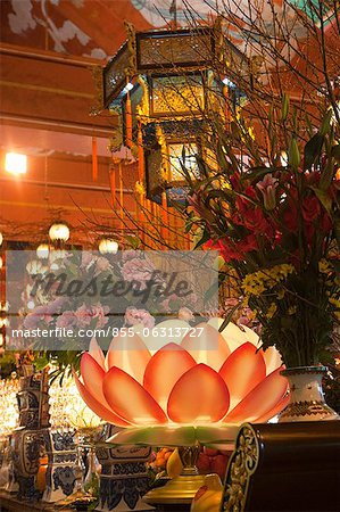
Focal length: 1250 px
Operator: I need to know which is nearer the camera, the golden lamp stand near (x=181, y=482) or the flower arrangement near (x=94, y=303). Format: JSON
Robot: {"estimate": "golden lamp stand"}
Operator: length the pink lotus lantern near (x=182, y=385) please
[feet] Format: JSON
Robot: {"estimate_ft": 1.5}
